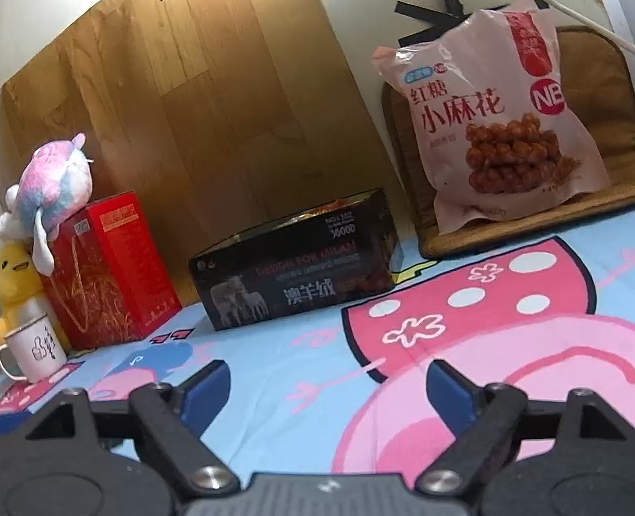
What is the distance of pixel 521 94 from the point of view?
34.8cm

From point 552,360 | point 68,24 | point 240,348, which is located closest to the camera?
point 552,360

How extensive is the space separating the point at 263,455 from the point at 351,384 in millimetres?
69

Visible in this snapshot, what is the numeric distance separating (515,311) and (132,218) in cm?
49.9

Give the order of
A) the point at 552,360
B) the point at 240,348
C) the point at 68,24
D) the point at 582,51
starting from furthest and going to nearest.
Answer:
the point at 68,24 > the point at 582,51 > the point at 240,348 > the point at 552,360

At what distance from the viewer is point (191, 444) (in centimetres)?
6.6

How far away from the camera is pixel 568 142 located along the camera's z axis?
342 mm

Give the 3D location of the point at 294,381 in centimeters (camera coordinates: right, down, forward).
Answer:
(-1.5, 8.2, 25.2)

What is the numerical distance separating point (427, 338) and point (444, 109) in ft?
0.887

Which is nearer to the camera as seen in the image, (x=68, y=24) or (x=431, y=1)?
(x=431, y=1)

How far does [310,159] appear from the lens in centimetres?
50.3

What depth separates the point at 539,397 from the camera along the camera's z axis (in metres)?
0.150

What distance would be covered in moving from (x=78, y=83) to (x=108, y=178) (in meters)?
0.184

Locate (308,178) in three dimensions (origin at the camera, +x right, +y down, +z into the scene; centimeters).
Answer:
(-1.2, -10.6, 51.3)

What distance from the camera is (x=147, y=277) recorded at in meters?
0.520

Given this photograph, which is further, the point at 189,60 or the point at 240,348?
the point at 189,60

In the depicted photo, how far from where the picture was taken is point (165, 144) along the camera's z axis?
531 millimetres

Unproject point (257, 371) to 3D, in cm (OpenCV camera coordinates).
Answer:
(-4.6, 8.6, 28.6)

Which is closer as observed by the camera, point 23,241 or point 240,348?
point 240,348

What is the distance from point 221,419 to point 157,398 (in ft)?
0.562

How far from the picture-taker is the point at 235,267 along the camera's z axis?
1.241 feet

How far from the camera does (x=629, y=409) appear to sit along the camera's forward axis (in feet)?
0.378

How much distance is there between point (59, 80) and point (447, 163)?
0.650m
